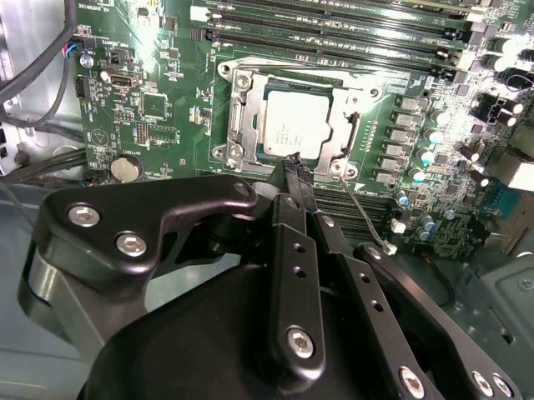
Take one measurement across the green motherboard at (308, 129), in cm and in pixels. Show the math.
Real size ~ 28.9 cm
Opposite edges: (83, 129), (514, 129)
Apparent size = 514 - 83 = 431 px
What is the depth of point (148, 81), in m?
0.211
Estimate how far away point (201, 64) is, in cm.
20.4
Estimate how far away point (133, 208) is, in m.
0.082
